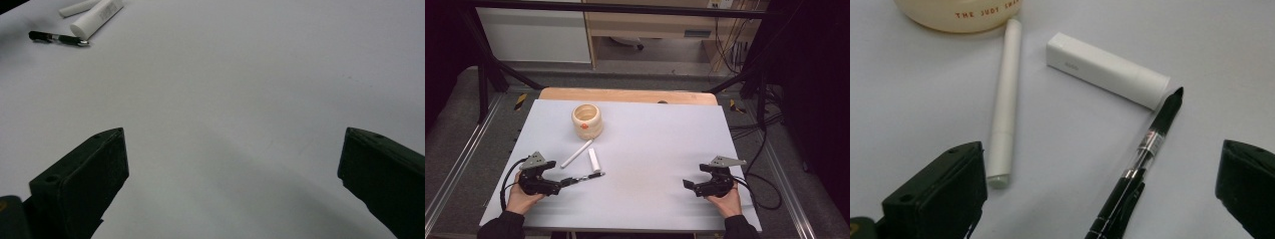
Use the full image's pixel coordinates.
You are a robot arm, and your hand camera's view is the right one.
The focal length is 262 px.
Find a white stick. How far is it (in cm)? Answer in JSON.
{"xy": [1003, 105], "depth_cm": 16.6}
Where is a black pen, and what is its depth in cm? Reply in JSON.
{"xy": [1134, 182], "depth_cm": 14.5}
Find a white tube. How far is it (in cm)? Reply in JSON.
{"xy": [1108, 69], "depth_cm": 17.9}
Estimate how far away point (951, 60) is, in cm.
19.1
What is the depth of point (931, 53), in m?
0.192
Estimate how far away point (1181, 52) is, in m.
0.236
